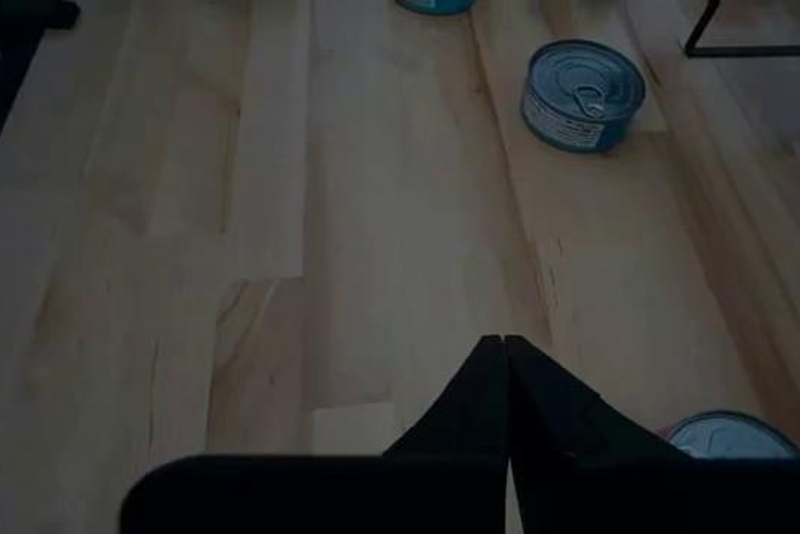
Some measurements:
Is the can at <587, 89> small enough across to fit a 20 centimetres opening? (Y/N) Y
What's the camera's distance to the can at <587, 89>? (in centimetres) 34.3 centimetres
